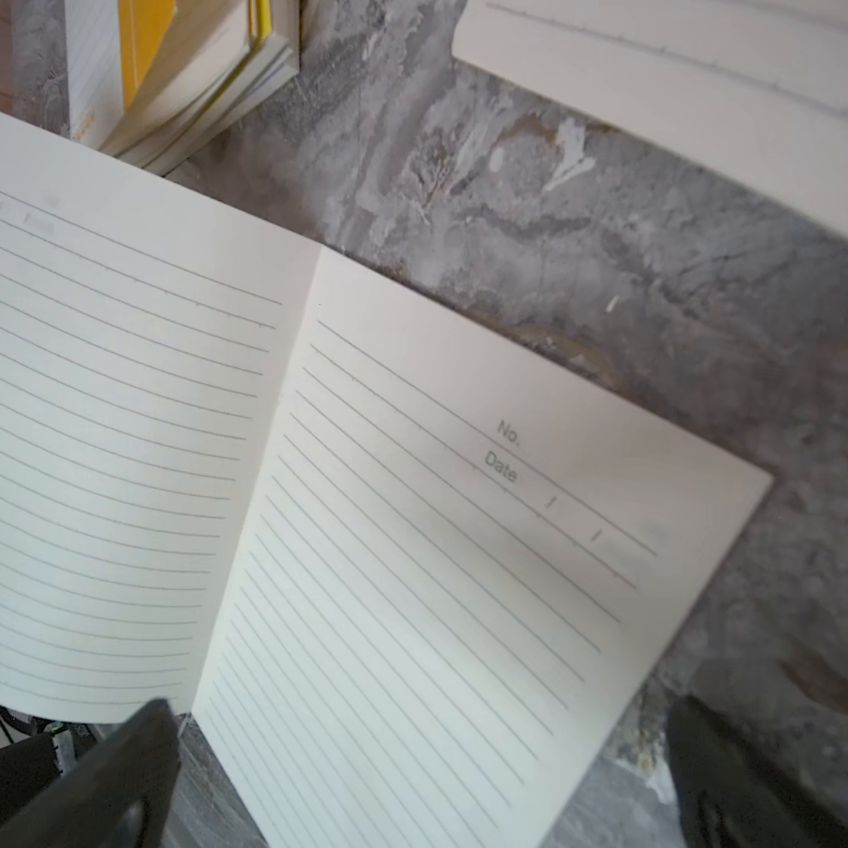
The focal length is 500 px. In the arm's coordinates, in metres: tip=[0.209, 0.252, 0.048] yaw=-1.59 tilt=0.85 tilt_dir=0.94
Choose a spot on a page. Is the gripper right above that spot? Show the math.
Page: at (491, 530)
Spot straight below the gripper: (534, 664)
Gap right in the image ≈ -0.012 m
Gap up in the image ≈ 0.029 m
Image right, in the arm's axes = (cos(yaw), sin(yaw)) = (cos(-1.59), sin(-1.59)) = (-0.019, -1.000)
Image up, in the arm's axes = (-sin(yaw), cos(yaw)) = (1.000, -0.019)
Move = gap right × image right + gap up × image up = -0.012 × (-0.019, -1.000) + 0.029 × (1.000, -0.019) = (0.029, 0.011) m
New position = tip + move = (0.209, 0.252) + (0.029, 0.011) = (0.238, 0.263) m
Distance to move = √(0.029² + 0.011²) = 0.031 m
Lined up (within 0.02 m)? 0.031 ≥ 0.02, so no
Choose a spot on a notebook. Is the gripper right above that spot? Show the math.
Notebook: at (251, 496)
Spot straight below the gripper: (534, 664)
Gap right in the image ≈ -0.124 m
Gap up in the image ≈ 0.028 m
Image right, in the arm's axes = (cos(yaw), sin(yaw)) = (cos(-1.59), sin(-1.59)) = (-0.019, -1.000)
Image up, in the arm's axes = (-sin(yaw), cos(yaw)) = (1.000, -0.019)
Move = gap right × image right + gap up × image up = -0.124 × (-0.019, -1.000) + 0.028 × (1.000, -0.019) = (0.030, 0.123) m
New position = tip + move = (0.209, 0.252) + (0.030, 0.123) = (0.239, 0.375) m
Distance to move = √(0.030² + 0.123²) = 0.127 m
Lined up (within 0.02 m)? 0.127 ≥ 0.02, so no
